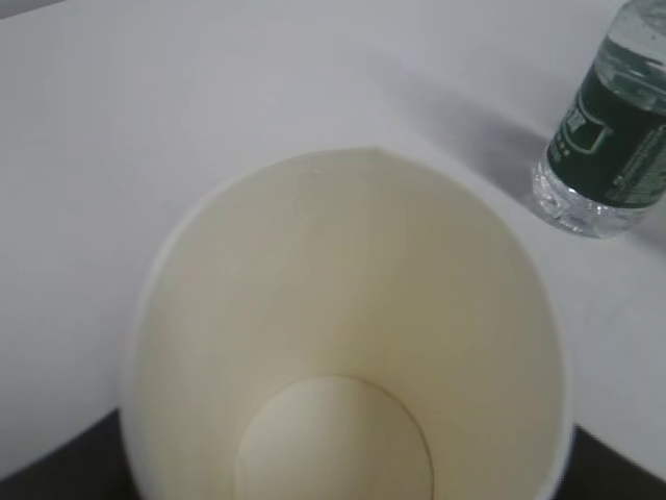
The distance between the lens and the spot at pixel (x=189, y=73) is 13.0 inches.
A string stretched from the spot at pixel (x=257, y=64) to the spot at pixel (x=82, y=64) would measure 4.3 inches.
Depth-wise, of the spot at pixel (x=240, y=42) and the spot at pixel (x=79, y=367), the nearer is the spot at pixel (x=79, y=367).
